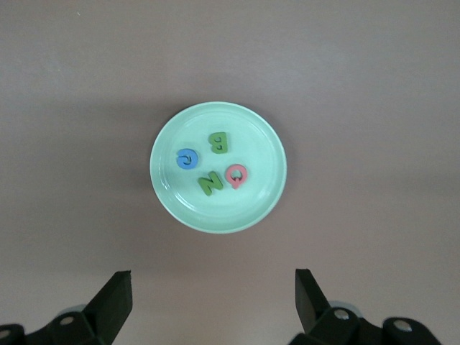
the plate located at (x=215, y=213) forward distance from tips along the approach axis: 27.7 cm
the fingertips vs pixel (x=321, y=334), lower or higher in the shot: higher
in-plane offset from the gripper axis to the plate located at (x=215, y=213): 1.2 cm left, then 3.5 cm down
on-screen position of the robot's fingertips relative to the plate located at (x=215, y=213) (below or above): below
